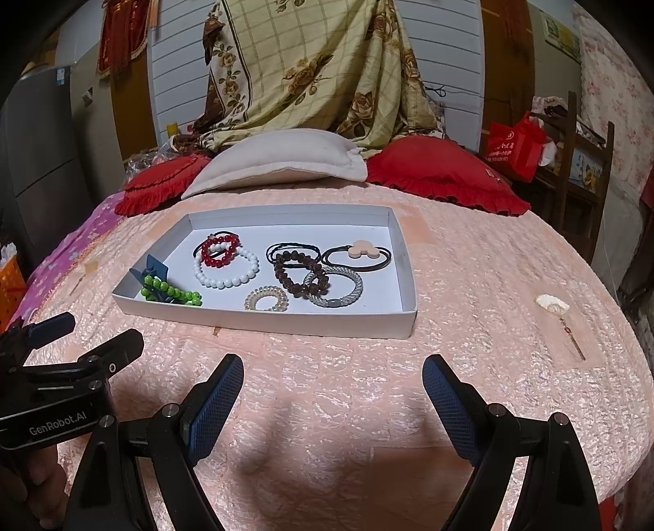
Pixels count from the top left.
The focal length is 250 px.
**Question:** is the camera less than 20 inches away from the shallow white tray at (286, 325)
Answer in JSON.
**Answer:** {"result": true}

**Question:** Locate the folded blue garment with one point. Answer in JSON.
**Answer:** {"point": null}

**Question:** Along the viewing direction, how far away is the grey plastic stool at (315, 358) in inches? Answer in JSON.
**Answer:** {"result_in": null}

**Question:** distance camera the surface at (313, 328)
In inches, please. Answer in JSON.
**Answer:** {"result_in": 8.2}

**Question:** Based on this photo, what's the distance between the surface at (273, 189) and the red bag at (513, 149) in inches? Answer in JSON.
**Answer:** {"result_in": 40.0}

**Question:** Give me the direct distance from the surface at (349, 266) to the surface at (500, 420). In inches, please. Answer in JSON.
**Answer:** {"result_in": 9.2}

